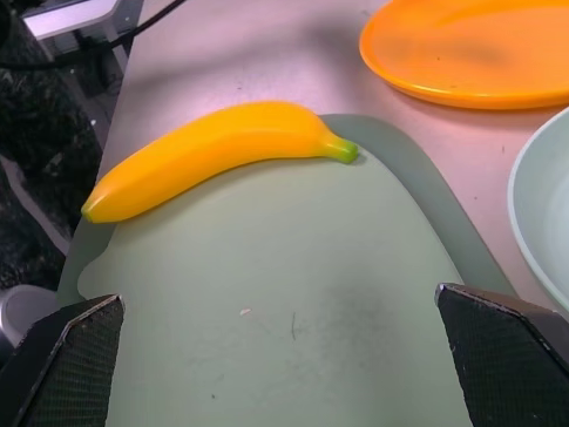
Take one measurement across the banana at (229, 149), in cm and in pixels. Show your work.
Real size: about 13.0 cm
Opposite edges: (97, 183), (325, 125)
Apparent size = sqrt((325 - 97)^2 + (183 - 125)^2) = 235 px
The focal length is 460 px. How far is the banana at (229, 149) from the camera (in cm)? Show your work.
Distance from the camera = focal length * real size / apparent size = 460 * 13.0 / 235 = 25.4 cm
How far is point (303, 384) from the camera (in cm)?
18.1
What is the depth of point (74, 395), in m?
0.07
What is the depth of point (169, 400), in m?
0.19
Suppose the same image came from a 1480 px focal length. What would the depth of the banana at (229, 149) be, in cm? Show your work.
Distance from the camera = focal length * real size / apparent size = 1480 * 13.0 / 235 = 81.9 cm
